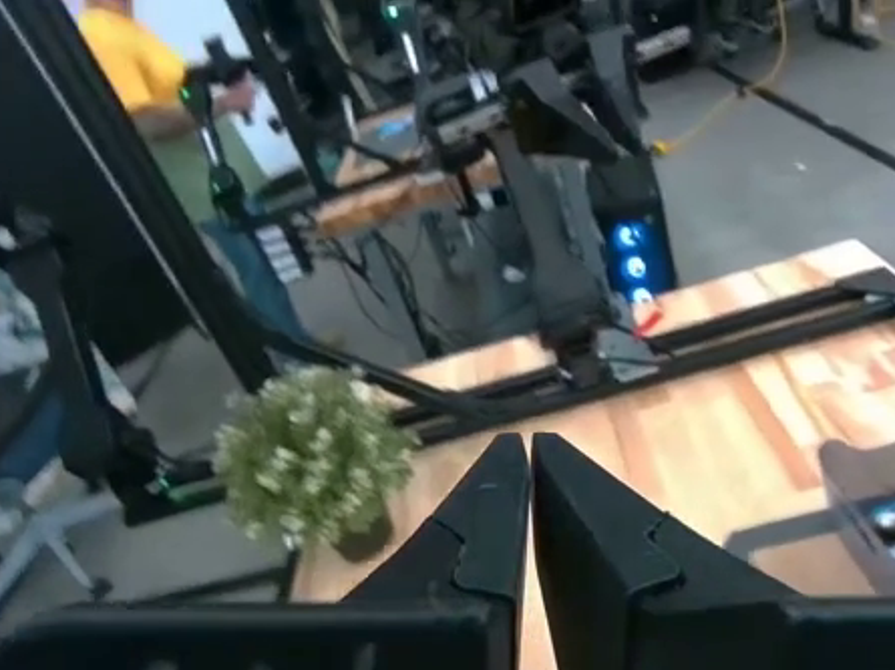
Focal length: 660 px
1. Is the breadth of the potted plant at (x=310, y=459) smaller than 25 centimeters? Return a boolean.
true
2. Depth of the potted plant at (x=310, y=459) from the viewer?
around 0.57 meters
